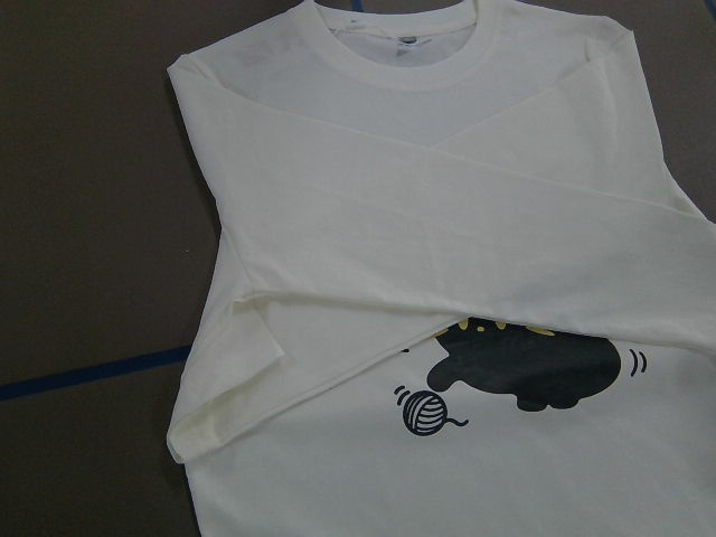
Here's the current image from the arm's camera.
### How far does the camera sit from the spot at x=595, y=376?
0.397 metres

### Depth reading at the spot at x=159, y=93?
0.428 metres

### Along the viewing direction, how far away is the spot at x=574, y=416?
0.385 metres

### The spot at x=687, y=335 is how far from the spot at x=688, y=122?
0.221 metres

